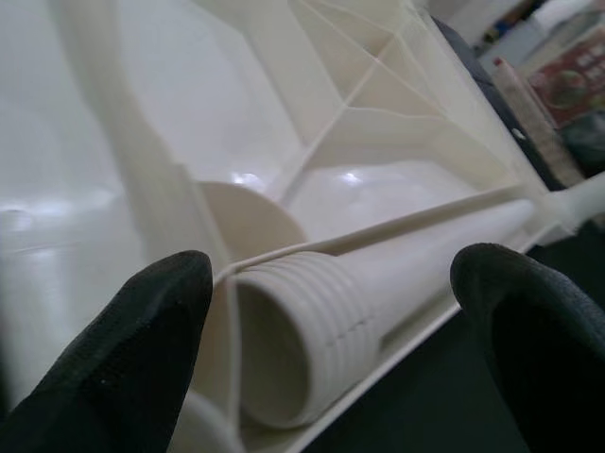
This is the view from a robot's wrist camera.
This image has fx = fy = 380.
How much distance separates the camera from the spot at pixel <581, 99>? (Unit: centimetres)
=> approx. 90.2cm
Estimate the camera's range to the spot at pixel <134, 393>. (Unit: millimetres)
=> approx. 63mm
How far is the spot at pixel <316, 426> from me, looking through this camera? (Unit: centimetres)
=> approx. 10.0cm
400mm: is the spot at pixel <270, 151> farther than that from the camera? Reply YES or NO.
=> NO
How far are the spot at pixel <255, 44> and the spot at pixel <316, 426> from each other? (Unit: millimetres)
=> approx. 187mm
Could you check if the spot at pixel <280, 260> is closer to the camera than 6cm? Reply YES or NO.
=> NO
